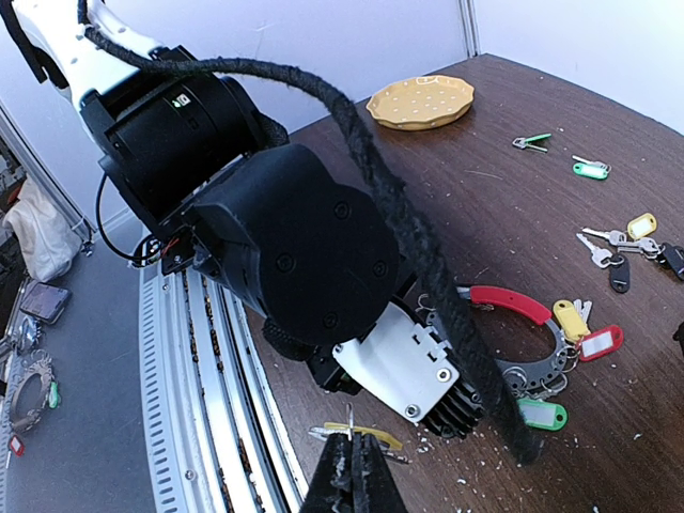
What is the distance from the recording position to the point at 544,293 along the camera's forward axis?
0.32 meters

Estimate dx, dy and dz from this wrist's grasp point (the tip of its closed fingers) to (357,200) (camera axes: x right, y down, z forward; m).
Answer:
(0.002, -0.073, 0.034)

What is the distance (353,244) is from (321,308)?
0.03 meters

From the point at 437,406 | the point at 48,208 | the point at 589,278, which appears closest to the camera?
the point at 437,406

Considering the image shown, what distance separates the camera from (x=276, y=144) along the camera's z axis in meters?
0.18

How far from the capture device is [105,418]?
347mm

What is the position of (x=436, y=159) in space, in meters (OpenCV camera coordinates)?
(0.129, -0.135, 0.500)

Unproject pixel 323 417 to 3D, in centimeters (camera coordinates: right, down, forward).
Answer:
(-2.1, 14.4, 29.8)

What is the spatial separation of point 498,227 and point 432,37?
59.8cm

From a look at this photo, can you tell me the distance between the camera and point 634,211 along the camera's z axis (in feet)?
1.11

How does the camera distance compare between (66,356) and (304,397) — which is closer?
(304,397)

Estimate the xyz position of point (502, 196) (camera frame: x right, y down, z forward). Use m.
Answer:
(0.192, -0.071, 0.416)

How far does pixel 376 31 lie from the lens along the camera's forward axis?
0.69m

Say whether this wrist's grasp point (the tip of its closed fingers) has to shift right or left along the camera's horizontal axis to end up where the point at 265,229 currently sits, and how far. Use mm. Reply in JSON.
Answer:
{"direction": "left", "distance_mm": 27}

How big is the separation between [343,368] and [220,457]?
0.18 meters

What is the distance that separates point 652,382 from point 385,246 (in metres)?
0.28

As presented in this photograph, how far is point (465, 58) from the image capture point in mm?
801

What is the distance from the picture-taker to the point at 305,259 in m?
0.12

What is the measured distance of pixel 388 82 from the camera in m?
0.78

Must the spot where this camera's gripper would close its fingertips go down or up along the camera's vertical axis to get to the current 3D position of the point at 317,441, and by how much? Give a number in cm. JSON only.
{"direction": "down", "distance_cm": 10.7}

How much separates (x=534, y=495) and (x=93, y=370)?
21.06 inches

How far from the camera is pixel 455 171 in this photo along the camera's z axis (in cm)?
47.0

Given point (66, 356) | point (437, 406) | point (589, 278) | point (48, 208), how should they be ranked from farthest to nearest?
point (48, 208)
point (66, 356)
point (589, 278)
point (437, 406)

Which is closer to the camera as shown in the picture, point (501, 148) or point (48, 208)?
point (501, 148)

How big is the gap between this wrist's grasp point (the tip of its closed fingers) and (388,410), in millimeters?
213

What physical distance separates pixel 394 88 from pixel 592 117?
0.38 meters

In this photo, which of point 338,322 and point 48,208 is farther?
point 48,208
